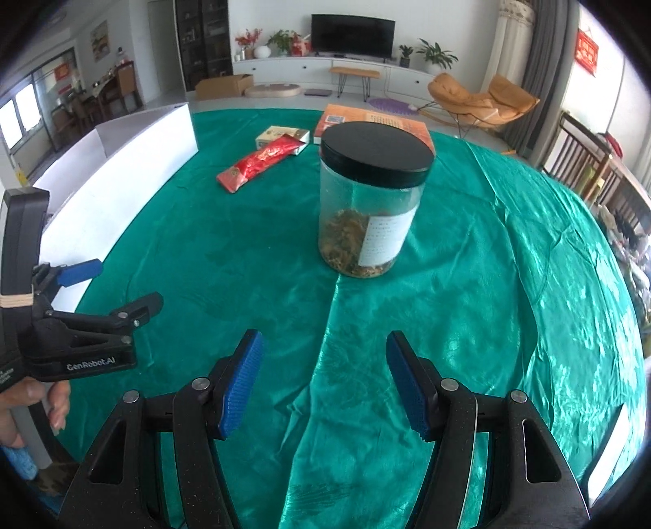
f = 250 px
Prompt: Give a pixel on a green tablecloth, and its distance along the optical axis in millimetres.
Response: (244,244), 250mm

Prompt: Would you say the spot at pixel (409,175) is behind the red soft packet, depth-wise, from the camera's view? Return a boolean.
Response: False

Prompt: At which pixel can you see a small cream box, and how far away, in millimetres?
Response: (271,134), 354mm

